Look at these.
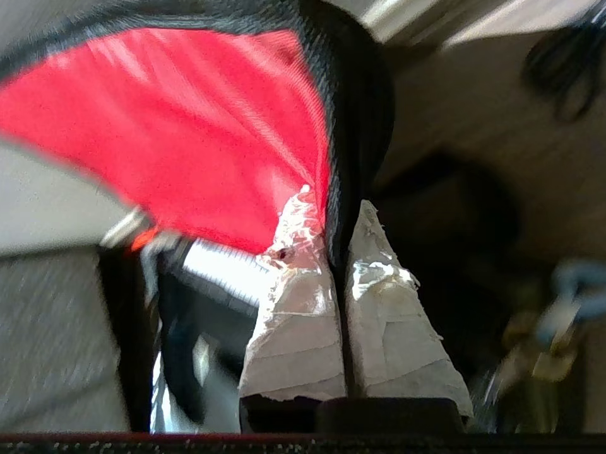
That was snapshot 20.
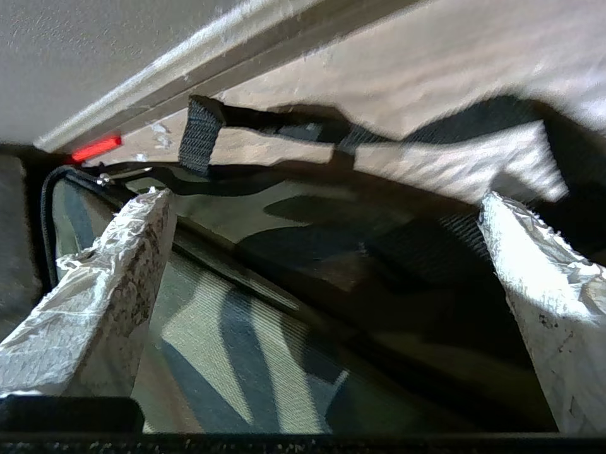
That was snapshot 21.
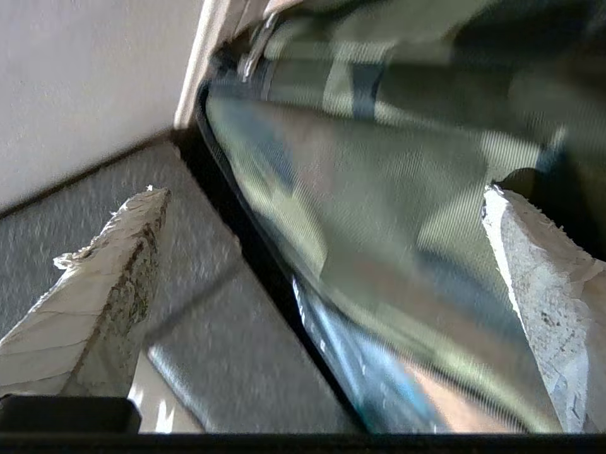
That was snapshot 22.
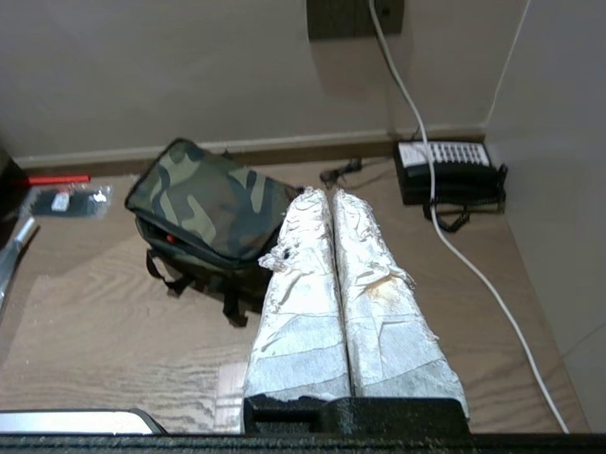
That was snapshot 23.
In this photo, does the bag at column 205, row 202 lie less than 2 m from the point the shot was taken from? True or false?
true
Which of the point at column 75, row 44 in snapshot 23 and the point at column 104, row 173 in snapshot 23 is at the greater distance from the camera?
The point at column 104, row 173 in snapshot 23 is more distant.
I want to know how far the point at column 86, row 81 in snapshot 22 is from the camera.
Around 0.416 m.
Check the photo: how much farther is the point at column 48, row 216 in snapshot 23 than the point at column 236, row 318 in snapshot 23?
by 0.193 m
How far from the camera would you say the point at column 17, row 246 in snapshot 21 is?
That's 0.620 m.
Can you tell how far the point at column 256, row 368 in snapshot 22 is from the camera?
Roughly 0.705 m from the viewpoint.
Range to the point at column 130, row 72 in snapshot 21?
Around 0.411 m.
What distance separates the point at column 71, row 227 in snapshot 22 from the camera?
0.593 m or so.
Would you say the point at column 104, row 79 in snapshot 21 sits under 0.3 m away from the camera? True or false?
false
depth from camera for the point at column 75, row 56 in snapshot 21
Depth: 0.362 m.
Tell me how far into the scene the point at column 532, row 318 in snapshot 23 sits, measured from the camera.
It's 0.754 m away.
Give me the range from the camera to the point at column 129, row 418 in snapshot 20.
Roughly 0.782 m from the viewpoint.
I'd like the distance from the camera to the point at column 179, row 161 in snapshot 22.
That's 0.674 m.
